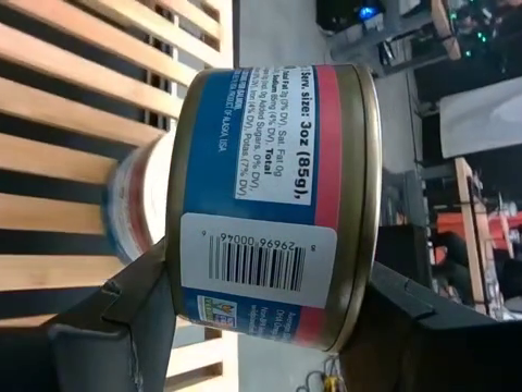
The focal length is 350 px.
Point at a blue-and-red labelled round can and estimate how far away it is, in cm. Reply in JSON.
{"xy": [276, 179], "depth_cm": 7.6}
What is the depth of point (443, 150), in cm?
471.4
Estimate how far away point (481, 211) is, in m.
2.44
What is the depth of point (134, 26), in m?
0.23
